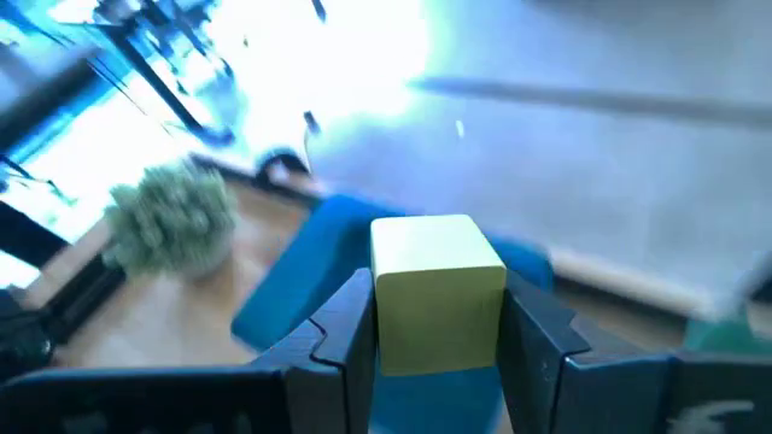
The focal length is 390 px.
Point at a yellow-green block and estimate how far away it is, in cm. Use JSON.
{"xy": [438, 265], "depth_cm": 8.8}
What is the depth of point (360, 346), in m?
0.07
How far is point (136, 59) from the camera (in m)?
2.31
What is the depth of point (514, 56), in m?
2.05
